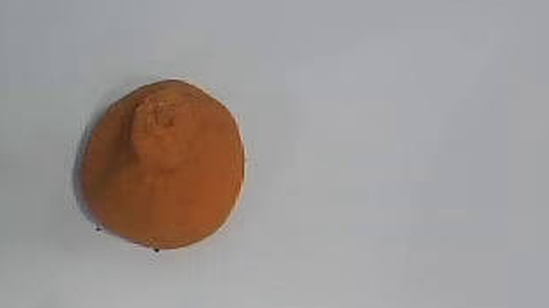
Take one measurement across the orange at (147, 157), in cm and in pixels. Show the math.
Physical size ~ 7.9 cm
Edges: (85, 134), (239, 192)
Size in pixels = sqrt((239 - 85)**2 + (192 - 134)**2) = 165 px
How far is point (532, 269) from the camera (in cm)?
39.3
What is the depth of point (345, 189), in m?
0.41
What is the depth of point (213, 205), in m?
0.38
